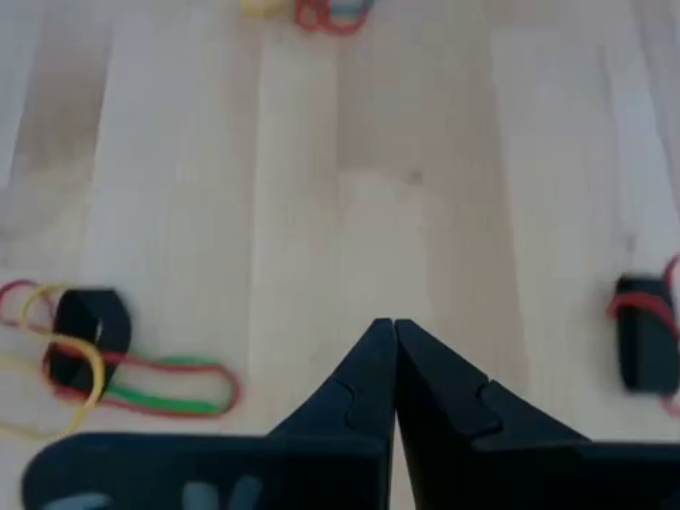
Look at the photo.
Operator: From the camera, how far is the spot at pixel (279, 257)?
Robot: around 24.7 centimetres
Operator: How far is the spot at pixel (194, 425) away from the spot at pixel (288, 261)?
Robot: around 9.4 centimetres
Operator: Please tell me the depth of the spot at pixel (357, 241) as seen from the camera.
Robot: around 24.9 centimetres
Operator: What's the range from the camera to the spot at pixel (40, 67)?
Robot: around 27.9 centimetres
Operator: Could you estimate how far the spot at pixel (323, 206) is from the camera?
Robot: around 25.5 centimetres
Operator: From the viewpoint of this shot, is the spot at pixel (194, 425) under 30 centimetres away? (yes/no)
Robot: yes
